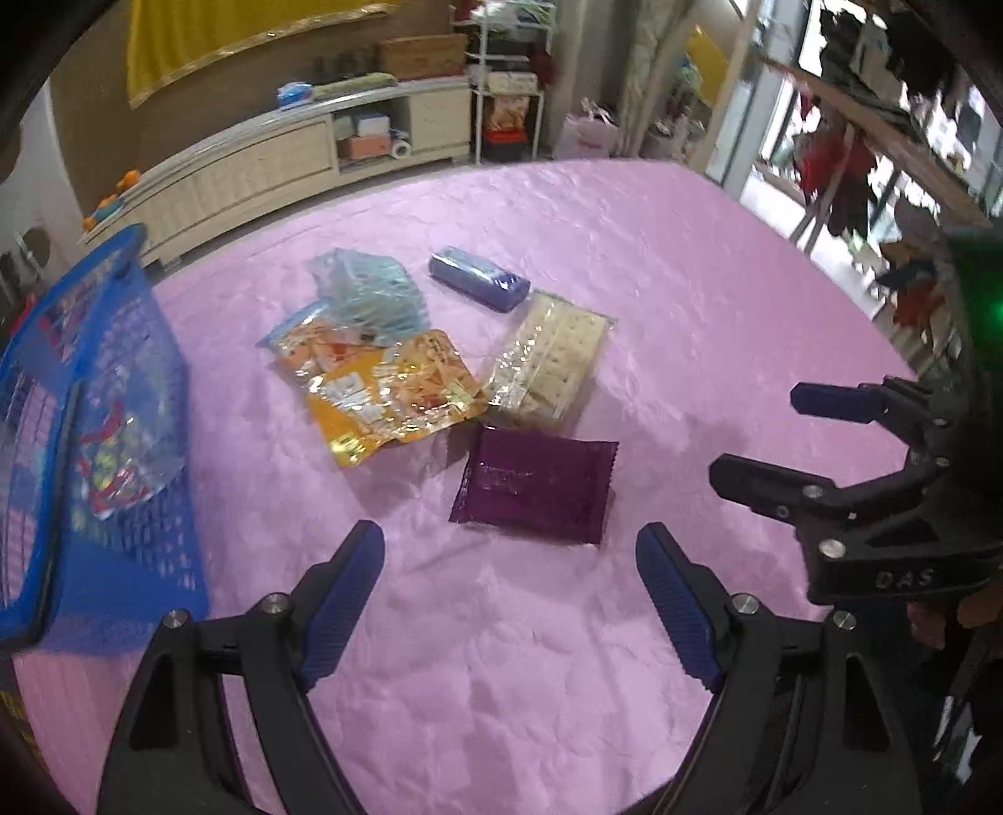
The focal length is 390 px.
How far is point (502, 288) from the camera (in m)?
0.258
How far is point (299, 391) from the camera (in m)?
0.222
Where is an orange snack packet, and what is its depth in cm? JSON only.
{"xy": [412, 389], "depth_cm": 20.3}
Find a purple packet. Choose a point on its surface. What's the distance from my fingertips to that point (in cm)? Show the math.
Where the fingertips would meet: pixel (507, 520), depth ≈ 13.1 cm
Purple packet: pixel (538, 482), depth ≈ 18.4 cm
Forward = object depth - fingertip depth = 18.4 - 13.1 = 5.3 cm
Right of the fingertips ≈ 1.5 cm
Down from the fingertips ≈ -0.5 cm
Straight-line distance = sqrt(forward^2 + right^2 + down^2) = sqrt(5.3^2 + 1.5^2 + (-0.5)^2) = 5.5 cm
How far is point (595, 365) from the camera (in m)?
0.248
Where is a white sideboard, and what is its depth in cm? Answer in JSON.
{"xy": [273, 160], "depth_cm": 95.3}
